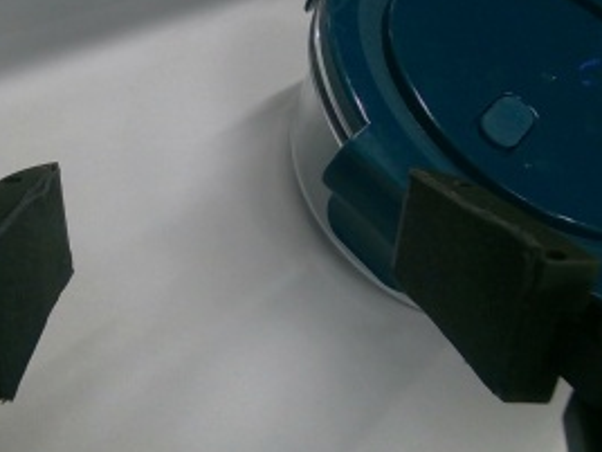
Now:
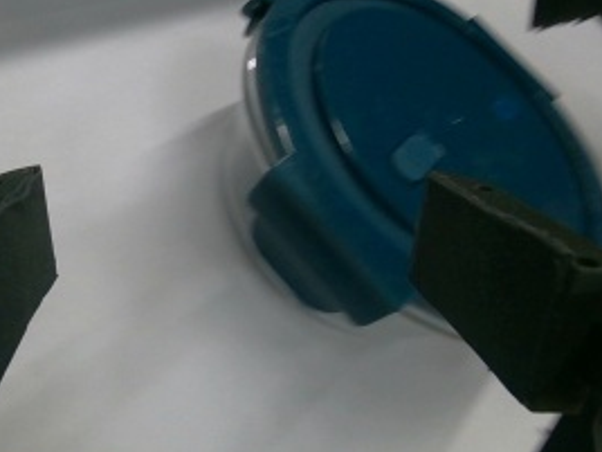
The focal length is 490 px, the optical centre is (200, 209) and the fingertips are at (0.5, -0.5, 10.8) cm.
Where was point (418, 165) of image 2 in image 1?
[512, 128]
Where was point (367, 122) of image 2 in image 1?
[449, 87]
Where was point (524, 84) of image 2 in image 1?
out of view
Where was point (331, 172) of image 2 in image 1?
[413, 141]
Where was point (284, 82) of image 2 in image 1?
[353, 50]
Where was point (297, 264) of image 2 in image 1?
[382, 244]
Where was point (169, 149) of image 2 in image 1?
[232, 134]
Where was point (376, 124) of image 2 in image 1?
[459, 89]
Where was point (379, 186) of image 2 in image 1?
[468, 153]
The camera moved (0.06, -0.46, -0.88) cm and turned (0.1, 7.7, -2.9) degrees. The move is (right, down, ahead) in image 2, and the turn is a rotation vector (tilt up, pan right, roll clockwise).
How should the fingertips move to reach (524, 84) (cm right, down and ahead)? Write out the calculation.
In image 1: out of view, so can't triangulate
Estimated depth ≈ 19.9 cm
Right of the camera = (x - centre x) · depth / focal length = (524 - 200) · 19.9 / 490 = 13.2 cm
Down from the camera = (y - centre y) · depth / focal length = (84 - 209) · 19.9 / 490 = -5.1 cm
Offset = (right, down, depth) - fingertips = (13.2, -5.1, 19.9) - (0.5, -0.5, 10.8) = (12.7, -4.6, 9.1) cm
Between the fingers? no
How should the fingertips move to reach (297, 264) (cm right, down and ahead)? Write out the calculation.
In image 1: (382, 244)
Lens distortion: small
Without the rotation = (382, 244) rotated by (-0.1, -7.7, 2.9) degrees = (308, 251)
Parallax in y = 251 - 264 = -13 px
Pixels from centre = 251 - 209 = 42 px
Depth = (focal length · move down - pixels from centre · move ahead) / parallax = (490 · (-0.46) - 42 · (-0.88)) / (-13) = (-225.4 - (-36.96)) / (-13) = -188.44 / (-13) = 14.5 cm
Right of the camera = (x - centre x) · depth / focal length = (297 - 200) · 14.5 / 490 = 2.9 cm
Down from the camera = (y - centre y) · depth / focal length = (264 - 209) · 14.5 / 490 = 1.6 cm
Offset = (right, down, depth) - fingertips = (2.9, 1.6, 14.5) - (0.5, -0.5, 10.8) = (2.4, 2.1, 3.7) cm
Between the fingers? no
